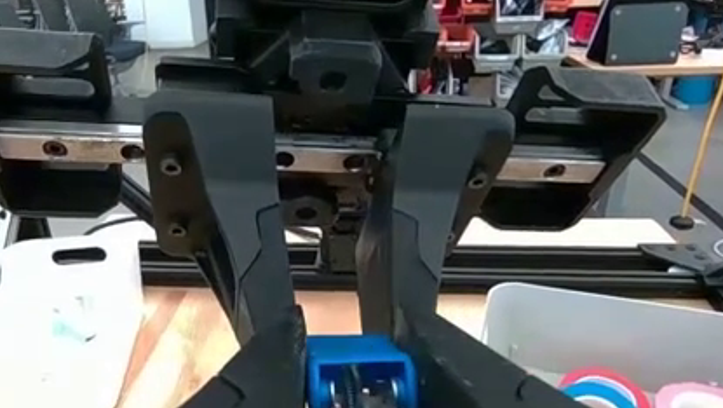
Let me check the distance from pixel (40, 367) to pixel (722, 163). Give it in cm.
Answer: 373.5 centimetres
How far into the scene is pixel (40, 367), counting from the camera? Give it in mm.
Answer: 388 millimetres
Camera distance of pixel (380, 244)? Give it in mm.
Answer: 138 millimetres
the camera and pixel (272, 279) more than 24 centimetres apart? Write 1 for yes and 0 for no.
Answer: 0
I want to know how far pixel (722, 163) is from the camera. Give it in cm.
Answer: 337.8 centimetres
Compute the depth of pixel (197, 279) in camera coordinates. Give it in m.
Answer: 0.610 metres
